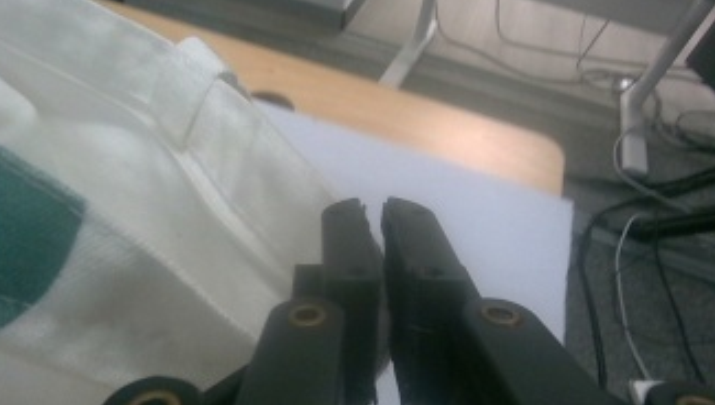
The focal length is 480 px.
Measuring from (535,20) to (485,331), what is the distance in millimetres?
2200

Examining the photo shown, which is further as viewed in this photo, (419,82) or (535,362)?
(419,82)

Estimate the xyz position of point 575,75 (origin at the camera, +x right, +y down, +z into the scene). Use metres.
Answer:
(0.782, -0.456, 1.775)

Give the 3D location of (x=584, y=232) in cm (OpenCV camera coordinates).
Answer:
(59.3, 7.9, 128.6)

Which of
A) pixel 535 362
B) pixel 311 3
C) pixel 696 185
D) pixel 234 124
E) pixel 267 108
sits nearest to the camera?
pixel 535 362

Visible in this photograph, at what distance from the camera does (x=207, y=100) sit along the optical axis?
20.0cm

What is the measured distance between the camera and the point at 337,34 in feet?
5.66

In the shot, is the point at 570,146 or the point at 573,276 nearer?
the point at 573,276

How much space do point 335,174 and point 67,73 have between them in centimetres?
17.8

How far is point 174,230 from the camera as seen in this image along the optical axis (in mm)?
209

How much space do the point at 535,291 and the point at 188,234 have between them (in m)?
0.20

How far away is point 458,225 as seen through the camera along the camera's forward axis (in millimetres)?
321

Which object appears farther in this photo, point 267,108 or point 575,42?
point 575,42

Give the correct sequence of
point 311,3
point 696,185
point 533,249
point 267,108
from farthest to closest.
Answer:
point 311,3 > point 696,185 > point 267,108 > point 533,249

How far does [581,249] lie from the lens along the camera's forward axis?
1.23 m

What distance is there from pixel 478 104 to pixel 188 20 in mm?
1034

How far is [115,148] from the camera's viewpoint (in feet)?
0.68

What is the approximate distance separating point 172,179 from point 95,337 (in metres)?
0.08

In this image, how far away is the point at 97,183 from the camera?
0.21 m

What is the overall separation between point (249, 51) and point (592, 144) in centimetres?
135.1

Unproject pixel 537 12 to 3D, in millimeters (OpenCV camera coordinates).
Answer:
(753, -799, 2062)

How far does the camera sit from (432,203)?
1.086ft

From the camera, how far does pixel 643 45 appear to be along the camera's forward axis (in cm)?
198.9
